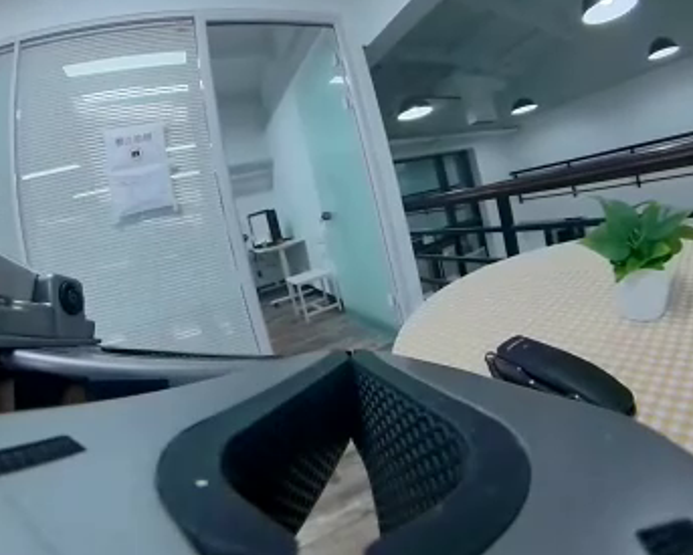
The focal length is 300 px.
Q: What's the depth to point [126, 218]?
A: About 1309 mm
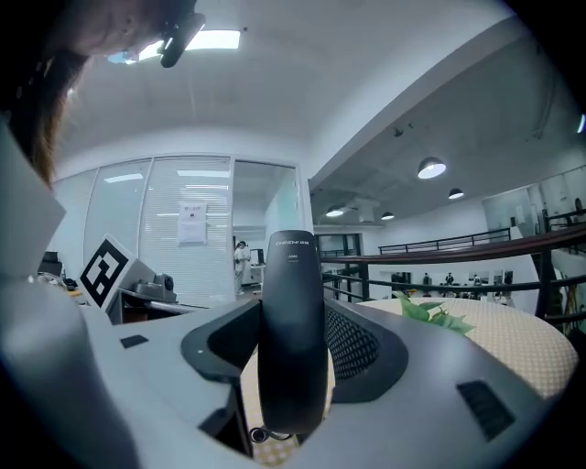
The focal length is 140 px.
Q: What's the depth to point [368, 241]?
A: About 6265 mm
